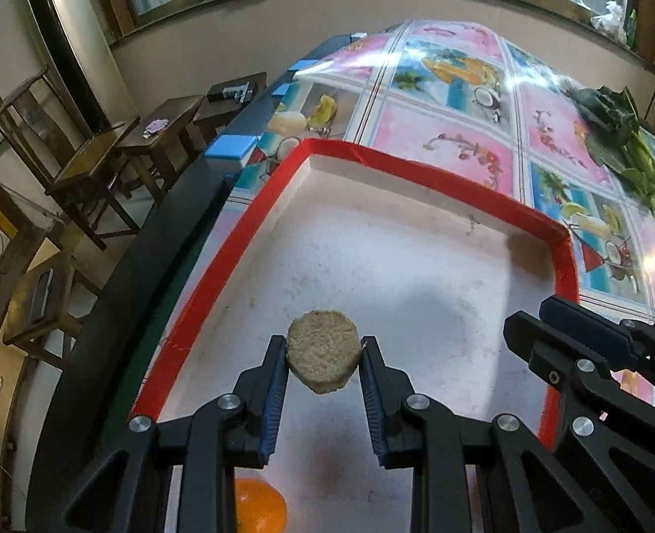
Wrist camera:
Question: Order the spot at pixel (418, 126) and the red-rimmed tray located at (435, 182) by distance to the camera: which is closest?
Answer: The red-rimmed tray located at (435, 182) is in front.

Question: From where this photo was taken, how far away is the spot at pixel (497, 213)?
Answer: Roughly 16.9 cm.

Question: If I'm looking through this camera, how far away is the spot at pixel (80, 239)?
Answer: Depth: 120.3 cm.

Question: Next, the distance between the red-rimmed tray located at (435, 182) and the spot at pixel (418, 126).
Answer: It comes to 7.3 cm.

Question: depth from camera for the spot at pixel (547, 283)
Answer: It's 15.6 cm away.

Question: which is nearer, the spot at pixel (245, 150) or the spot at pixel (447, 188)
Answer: The spot at pixel (447, 188) is closer.

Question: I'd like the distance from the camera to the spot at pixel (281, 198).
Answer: I'd say 18.4 cm.

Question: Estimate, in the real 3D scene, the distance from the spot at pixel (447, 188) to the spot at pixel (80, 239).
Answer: About 172.3 cm.

